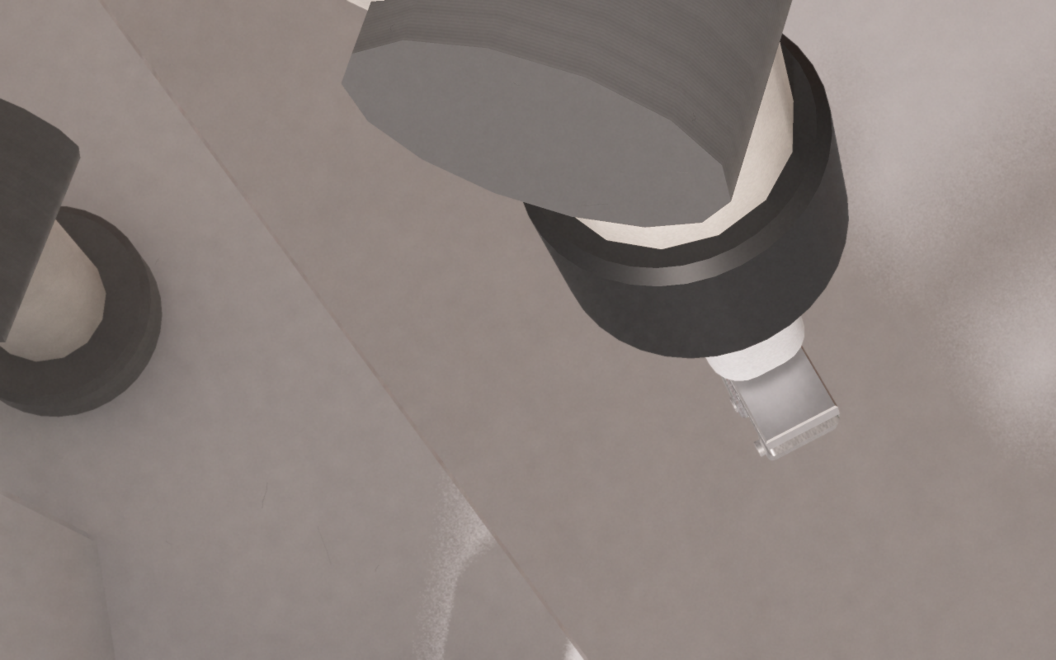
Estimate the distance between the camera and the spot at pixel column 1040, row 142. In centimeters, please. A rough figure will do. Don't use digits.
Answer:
one hundred sixty-two centimetres
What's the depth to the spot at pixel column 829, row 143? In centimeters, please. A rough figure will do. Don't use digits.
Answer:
thirty-seven centimetres
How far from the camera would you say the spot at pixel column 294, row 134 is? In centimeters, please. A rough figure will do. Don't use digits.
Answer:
one hundred sixty-one centimetres
